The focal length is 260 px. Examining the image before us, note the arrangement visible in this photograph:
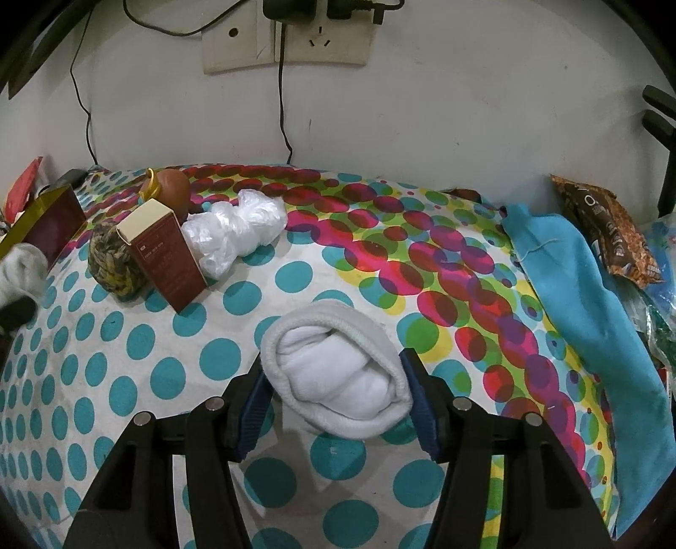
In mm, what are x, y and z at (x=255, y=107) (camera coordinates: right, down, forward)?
(-84, -185, 212)

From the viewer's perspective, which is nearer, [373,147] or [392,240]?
[392,240]

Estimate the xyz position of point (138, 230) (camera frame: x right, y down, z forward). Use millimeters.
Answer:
(-94, -27, 95)

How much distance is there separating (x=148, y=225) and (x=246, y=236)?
6.3 centimetres

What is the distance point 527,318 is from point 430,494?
0.437 ft

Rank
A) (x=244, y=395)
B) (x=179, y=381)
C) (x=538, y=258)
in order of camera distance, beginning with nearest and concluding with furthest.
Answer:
1. (x=244, y=395)
2. (x=179, y=381)
3. (x=538, y=258)

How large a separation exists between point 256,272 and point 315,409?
9.8 centimetres

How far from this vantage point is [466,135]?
19.5 centimetres

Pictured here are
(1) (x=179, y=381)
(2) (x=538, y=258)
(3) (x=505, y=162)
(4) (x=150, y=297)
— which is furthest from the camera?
(3) (x=505, y=162)

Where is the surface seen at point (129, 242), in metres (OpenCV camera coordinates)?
(-0.096, -0.021, 0.091)

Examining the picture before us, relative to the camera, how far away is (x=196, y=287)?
0.472 feet

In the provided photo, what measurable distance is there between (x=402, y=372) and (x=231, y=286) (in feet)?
0.371

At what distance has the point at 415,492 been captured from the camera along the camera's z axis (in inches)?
3.37

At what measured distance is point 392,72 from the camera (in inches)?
6.55

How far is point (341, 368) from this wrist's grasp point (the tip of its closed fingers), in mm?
36

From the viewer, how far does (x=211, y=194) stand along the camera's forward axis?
8.77 inches

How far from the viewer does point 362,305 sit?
150 millimetres

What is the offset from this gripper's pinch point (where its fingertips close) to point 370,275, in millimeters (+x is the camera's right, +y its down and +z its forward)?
(20, -43, 35)

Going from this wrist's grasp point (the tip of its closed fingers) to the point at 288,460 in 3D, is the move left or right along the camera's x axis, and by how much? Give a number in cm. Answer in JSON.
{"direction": "left", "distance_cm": 2.3}

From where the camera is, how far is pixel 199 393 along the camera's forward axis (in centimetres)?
11.0

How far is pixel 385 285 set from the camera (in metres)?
0.160

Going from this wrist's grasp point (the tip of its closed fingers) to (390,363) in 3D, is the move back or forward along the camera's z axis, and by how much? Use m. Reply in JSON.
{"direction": "back", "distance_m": 0.033}

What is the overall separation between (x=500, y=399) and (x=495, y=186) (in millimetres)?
218

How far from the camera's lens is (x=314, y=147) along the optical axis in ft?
0.792

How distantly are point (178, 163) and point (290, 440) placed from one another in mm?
349

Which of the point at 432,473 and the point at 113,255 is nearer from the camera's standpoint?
the point at 432,473

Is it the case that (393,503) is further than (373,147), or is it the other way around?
(373,147)
